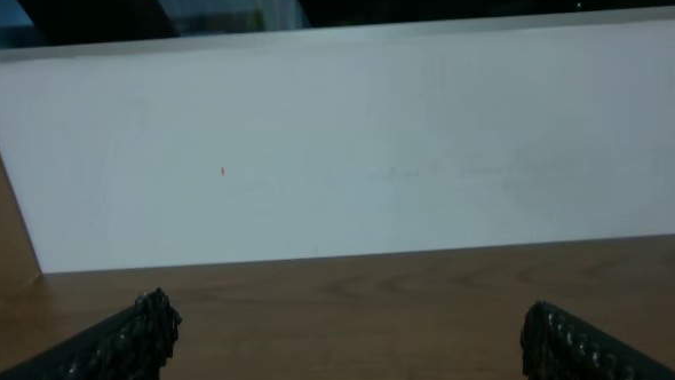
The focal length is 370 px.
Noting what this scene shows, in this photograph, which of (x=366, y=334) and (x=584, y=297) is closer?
(x=366, y=334)

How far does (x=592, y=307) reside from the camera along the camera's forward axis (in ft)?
1.550

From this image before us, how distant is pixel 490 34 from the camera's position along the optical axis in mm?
554

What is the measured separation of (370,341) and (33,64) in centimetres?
64.3

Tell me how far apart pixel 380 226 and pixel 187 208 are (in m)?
0.331

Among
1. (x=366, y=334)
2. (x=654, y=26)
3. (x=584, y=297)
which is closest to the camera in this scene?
(x=366, y=334)

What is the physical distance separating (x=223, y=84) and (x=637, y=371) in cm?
59.9

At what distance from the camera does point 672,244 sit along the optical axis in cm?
61.2

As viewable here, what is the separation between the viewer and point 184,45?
0.574 meters

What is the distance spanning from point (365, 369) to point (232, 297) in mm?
246

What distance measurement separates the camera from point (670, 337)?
0.414 metres

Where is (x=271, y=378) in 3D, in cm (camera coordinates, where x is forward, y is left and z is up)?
(40.3, 7.1, -20.4)

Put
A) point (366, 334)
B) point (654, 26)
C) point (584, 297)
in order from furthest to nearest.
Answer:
point (654, 26) → point (584, 297) → point (366, 334)

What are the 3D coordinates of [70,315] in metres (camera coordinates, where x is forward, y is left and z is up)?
(0.543, 0.385, -0.181)

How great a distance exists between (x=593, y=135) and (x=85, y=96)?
81.9 cm

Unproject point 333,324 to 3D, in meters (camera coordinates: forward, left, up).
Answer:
(0.481, 0.005, -0.174)

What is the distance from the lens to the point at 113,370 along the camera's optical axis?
7.8 centimetres

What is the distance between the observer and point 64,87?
0.587 m

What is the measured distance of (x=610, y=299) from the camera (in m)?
0.485

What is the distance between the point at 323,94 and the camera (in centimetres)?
58.2

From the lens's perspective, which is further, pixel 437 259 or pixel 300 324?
pixel 437 259

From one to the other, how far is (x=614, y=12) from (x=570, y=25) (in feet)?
0.308
